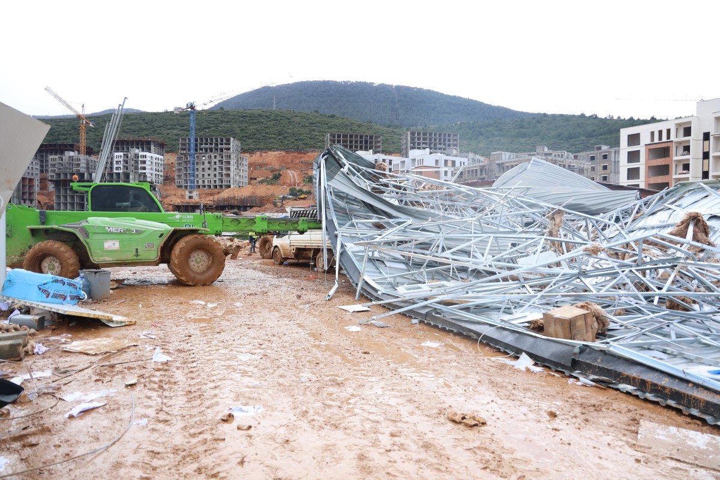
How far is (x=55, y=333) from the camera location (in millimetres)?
6457

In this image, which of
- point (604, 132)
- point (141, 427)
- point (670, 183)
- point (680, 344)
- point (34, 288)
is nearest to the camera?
point (141, 427)

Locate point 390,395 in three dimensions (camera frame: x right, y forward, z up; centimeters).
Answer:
(28, 432, -143)

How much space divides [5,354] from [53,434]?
7.55 feet

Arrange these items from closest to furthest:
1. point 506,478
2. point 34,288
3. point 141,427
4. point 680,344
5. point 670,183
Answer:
point 506,478, point 141,427, point 680,344, point 34,288, point 670,183

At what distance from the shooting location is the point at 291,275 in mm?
13453

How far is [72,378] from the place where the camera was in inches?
183

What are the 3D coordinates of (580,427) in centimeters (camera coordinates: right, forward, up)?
(175, 374, -149)

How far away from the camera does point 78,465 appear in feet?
9.91

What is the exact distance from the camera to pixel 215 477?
114 inches

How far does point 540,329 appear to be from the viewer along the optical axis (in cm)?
590

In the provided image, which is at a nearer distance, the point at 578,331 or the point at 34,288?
the point at 578,331

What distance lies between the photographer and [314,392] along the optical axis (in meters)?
4.36

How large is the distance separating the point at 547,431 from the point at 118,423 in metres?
3.32

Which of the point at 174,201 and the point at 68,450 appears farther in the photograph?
the point at 174,201

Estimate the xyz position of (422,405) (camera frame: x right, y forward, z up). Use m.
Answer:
(0.54, 4.08, -1.43)

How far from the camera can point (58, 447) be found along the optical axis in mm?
3258

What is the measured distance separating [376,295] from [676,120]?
44.2 metres

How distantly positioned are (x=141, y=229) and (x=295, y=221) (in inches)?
162

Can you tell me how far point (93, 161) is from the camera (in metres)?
48.2

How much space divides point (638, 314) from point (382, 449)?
449cm

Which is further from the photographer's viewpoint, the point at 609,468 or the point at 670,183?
the point at 670,183

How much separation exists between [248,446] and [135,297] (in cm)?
702
